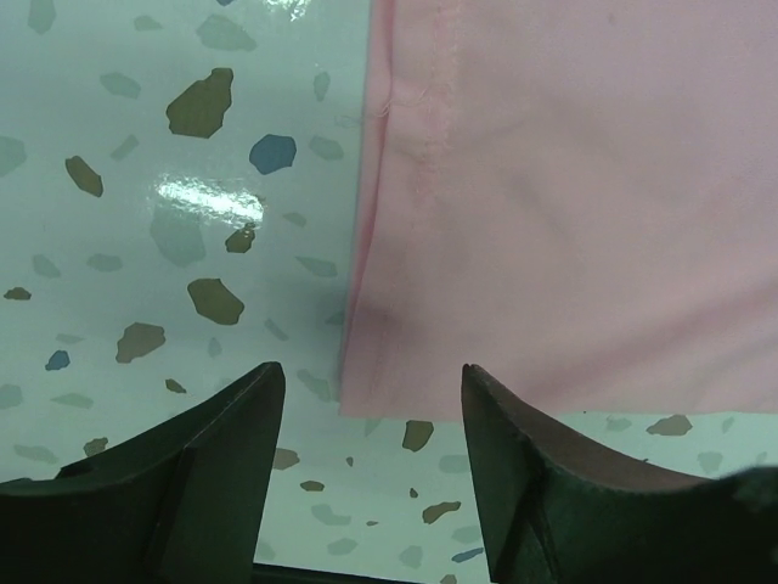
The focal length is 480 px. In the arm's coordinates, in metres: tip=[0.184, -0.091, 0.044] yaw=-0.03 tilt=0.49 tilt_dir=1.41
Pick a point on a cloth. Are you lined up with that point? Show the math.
Cloth: pixel (568, 230)
Spot straight below the gripper: (367, 326)
Error right in the image: about 0.074 m
Error up in the image: about 0.037 m
Image right, in the arm's axes = (cos(yaw), sin(yaw)) = (cos(-0.03), sin(-0.03)) = (1.000, -0.030)
Image up, in the arm's axes = (-sin(yaw), cos(yaw)) = (0.030, 1.000)
Move = error right * image right + error up * image up = 0.074 * (1.000, -0.030) + 0.037 * (0.030, 1.000) = (0.075, 0.035) m
Goal = tip + move = (0.184, -0.091) + (0.075, 0.035) = (0.259, -0.056) m
Length of the move = sqrt(0.075^2 + 0.035^2) = 0.083 m
Lined up (within 0.02 m)? 0.083 >= 0.02, so no
